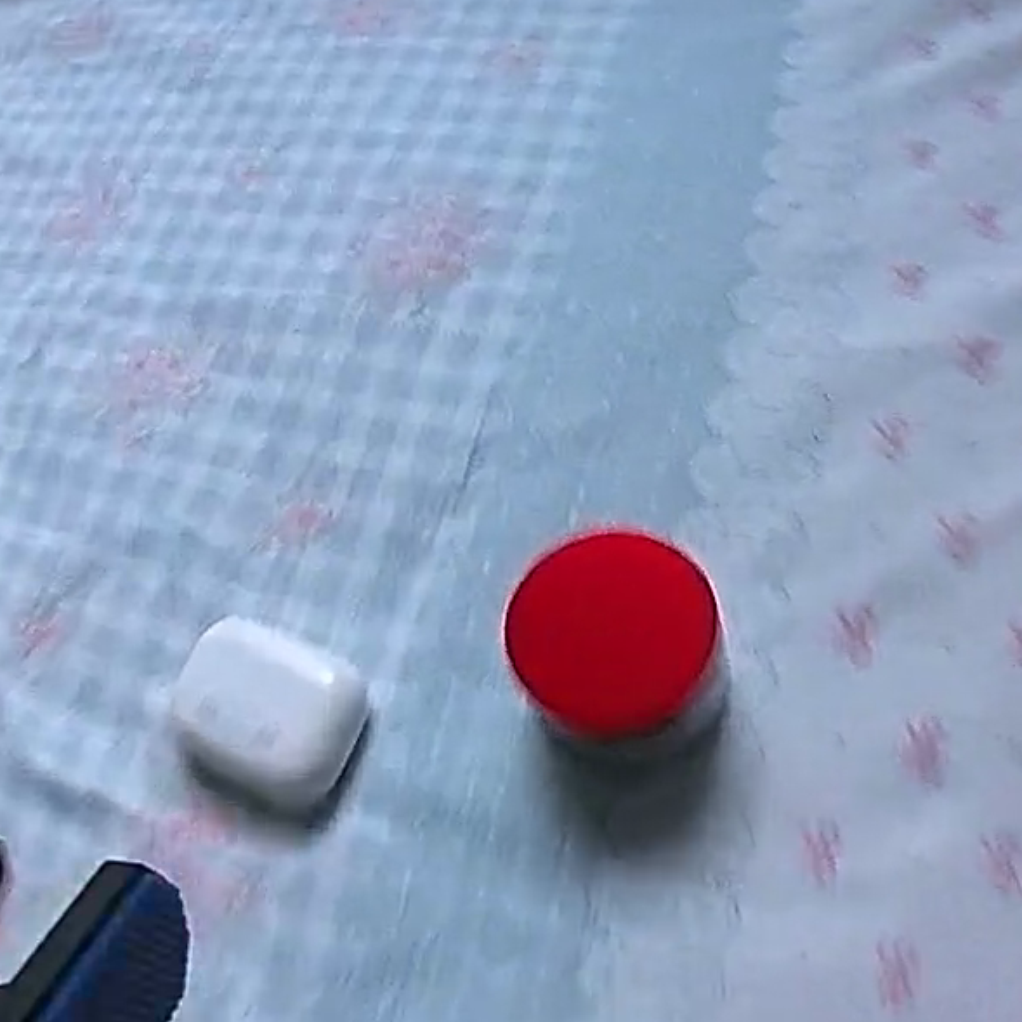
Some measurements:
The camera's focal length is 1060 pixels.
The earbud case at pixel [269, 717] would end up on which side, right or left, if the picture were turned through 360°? left
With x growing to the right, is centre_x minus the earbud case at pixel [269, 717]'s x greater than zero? yes
